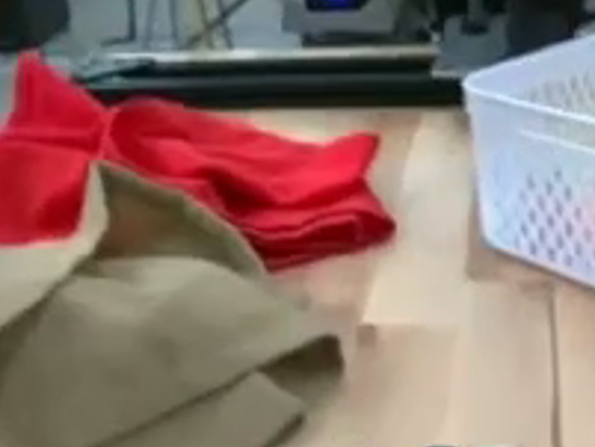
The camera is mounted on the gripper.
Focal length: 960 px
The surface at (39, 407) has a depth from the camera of 14 in.
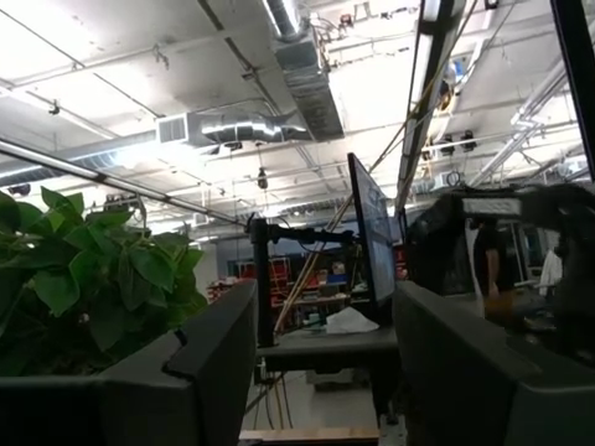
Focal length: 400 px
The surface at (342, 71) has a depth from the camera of 136 in.
